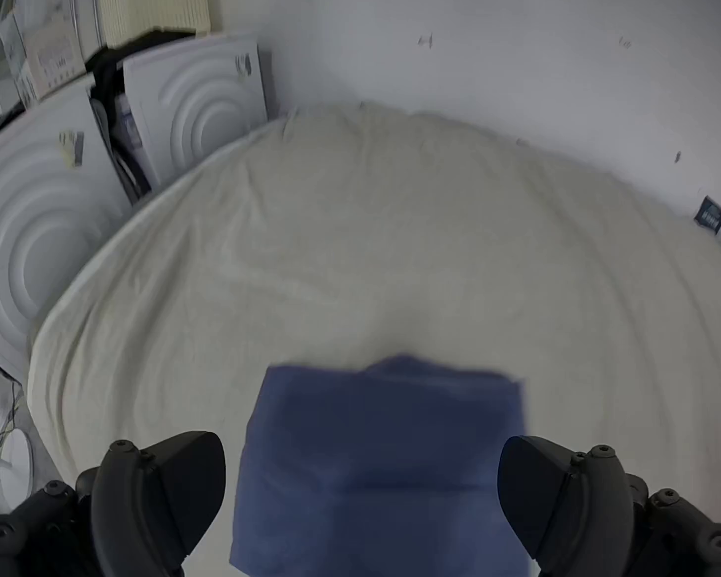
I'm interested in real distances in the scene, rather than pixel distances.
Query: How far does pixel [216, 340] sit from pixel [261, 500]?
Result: 16.4 centimeters.
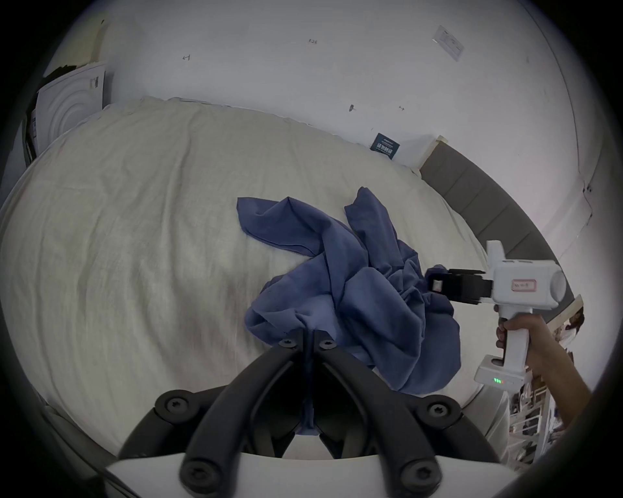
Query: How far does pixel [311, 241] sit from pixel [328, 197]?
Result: 15.1 centimeters.
